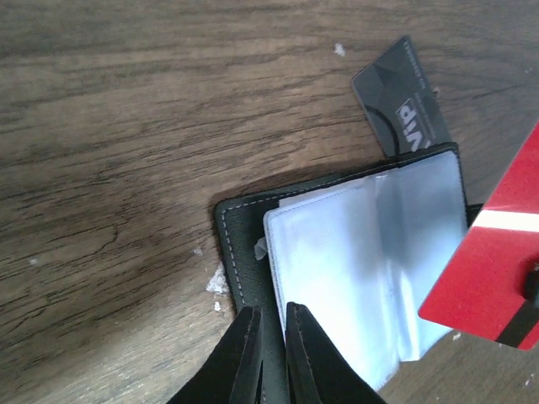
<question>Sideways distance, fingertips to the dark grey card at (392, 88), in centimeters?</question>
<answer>6.0 cm to the right, approximately.</answer>
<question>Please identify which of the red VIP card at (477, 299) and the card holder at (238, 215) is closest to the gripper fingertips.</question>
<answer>The card holder is nearest.</answer>
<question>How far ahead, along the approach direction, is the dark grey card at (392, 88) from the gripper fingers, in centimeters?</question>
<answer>Estimated 10.6 cm.</answer>
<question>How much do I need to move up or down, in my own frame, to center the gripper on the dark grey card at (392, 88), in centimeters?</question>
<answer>Approximately 5.5 cm up.</answer>
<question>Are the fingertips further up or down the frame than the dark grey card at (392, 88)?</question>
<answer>In the frame, the fingertips appear further down.</answer>
